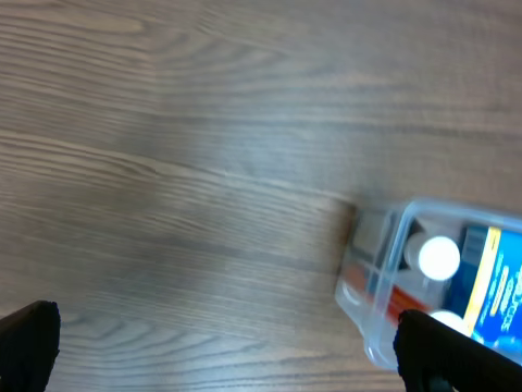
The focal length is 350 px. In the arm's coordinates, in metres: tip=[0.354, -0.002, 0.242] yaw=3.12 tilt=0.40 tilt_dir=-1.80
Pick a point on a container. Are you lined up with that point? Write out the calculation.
Container: at (383, 288)
Going straight down, the gripper lands at: (203, 216)
Gap right in the image ≈ 0.129 m
Gap up in the image ≈ -0.040 m
Image right, in the arm's axes = (cos(yaw), sin(yaw)) = (cos(3.12), sin(3.12)) = (-1.000, 0.022)
Image up, in the arm's axes = (-sin(yaw), cos(yaw)) = (-0.022, -1.000)
Move = gap right × image right + gap up × image up = 0.129 × (-1.000, 0.022) + (-0.040) × (-0.022, -1.000) = (-0.128, 0.043) m
New position = tip + move = (0.354, -0.002) + (-0.128, 0.043) = (0.226, 0.041) m
Length of the move = √((-0.128)² + 0.043²) = 0.135 m
Lined up (within 0.02 m)? 0.135 ≥ 0.02, so no
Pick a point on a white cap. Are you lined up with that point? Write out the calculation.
White cap: at (438, 252)
Going straight down, the gripper lands at: (203, 216)
Gap right in the image ≈ 0.158 m
Gap up in the image ≈ -0.011 m
Image right, in the arm's axes = (cos(yaw), sin(yaw)) = (cos(3.12), sin(3.12)) = (-1.000, 0.022)
Image up, in the arm's axes = (-sin(yaw), cos(yaw)) = (-0.022, -1.000)
Move = gap right × image right + gap up × image up = 0.158 × (-1.000, 0.022) + (-0.011) × (-0.022, -1.000) = (-0.158, 0.014) m
New position = tip + move = (0.354, -0.002) + (-0.158, 0.014) = (0.196, 0.012) m
Length of the move = √((-0.158)² + 0.014²) = 0.159 m
Lined up (within 0.02 m)? 0.159 ≥ 0.02, so no
